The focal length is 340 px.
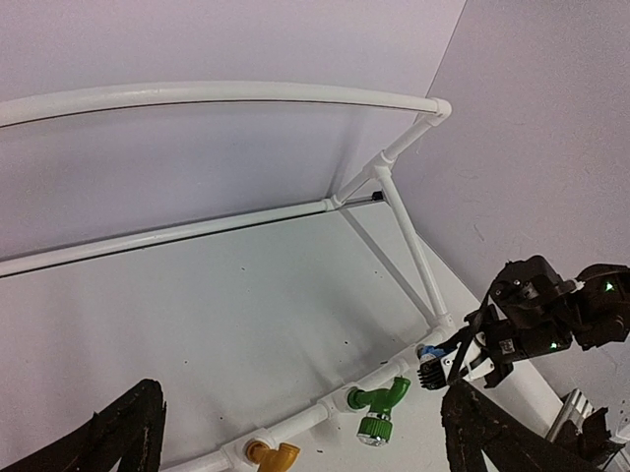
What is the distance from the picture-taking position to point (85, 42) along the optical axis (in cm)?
33.0

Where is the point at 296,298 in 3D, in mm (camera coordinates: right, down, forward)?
(-17, 121, 586)

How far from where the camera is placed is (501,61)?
0.58 meters

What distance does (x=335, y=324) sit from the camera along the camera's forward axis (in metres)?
0.56

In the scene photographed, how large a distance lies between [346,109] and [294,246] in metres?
0.31

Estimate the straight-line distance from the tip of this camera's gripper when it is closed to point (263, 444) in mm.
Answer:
305

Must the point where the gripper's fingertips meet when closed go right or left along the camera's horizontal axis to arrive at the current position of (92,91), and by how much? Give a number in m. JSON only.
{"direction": "left", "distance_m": 0.186}

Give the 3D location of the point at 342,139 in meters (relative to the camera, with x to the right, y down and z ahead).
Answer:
(0.079, -0.202, 0.725)

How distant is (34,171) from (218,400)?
0.45 metres

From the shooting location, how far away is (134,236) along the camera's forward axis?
22.40 inches

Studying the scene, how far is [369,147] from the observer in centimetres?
79.5

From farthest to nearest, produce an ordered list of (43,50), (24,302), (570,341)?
(24,302) → (43,50) → (570,341)

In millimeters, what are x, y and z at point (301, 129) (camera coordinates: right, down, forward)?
(-10, -200, 646)

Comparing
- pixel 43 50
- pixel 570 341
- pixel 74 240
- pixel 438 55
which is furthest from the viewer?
pixel 438 55

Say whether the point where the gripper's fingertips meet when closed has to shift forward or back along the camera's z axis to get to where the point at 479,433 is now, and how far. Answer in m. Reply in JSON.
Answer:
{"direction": "back", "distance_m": 0.025}

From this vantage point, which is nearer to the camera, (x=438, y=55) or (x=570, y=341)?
(x=570, y=341)

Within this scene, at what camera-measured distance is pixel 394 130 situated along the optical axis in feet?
2.62

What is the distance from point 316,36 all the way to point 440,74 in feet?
1.25

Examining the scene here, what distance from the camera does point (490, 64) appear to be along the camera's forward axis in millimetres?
608

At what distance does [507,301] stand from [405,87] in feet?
1.88

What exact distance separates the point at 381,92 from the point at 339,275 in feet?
1.18

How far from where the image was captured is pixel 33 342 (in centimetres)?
36.9

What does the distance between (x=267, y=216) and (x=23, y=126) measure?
0.51 meters

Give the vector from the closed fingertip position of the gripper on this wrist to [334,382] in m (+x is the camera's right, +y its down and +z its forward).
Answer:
(0.042, 0.182, 0.386)

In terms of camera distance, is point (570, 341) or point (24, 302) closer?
point (570, 341)

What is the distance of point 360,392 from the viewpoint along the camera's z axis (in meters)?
0.40

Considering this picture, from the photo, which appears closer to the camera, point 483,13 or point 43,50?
point 43,50
